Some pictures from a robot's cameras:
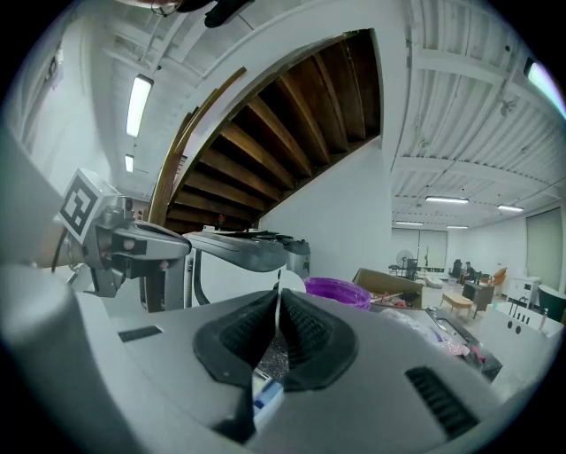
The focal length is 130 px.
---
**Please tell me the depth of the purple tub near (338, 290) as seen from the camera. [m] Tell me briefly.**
That's 0.34 m.

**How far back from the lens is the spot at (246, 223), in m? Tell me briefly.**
It's about 2.12 m away.

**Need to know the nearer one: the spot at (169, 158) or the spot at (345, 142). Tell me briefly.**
Should be the spot at (169, 158).

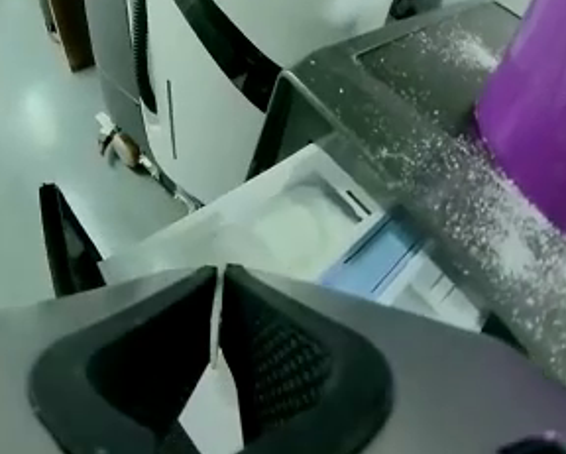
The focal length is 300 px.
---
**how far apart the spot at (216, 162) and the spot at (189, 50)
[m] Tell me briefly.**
It's about 0.26 m.

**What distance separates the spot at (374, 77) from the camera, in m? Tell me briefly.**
The spot at (374, 77) sits about 0.18 m away.

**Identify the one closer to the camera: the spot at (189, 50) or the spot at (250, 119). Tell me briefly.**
The spot at (189, 50), I think.

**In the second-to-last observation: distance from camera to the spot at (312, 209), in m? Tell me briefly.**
Roughly 1.72 m.

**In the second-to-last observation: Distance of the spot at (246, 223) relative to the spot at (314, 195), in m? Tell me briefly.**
Around 1.15 m.

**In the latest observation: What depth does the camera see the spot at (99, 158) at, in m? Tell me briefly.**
I'd estimate 0.94 m.

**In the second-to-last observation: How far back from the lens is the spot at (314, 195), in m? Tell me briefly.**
Approximately 1.71 m.

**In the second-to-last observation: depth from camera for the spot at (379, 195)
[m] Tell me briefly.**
It's about 1.39 m away.

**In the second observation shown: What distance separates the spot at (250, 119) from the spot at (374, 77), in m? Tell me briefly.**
It's about 0.34 m.

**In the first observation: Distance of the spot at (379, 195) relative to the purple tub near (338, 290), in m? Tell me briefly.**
Around 1.56 m.

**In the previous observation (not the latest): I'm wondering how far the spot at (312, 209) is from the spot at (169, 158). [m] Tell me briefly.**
About 1.74 m, straight-line.

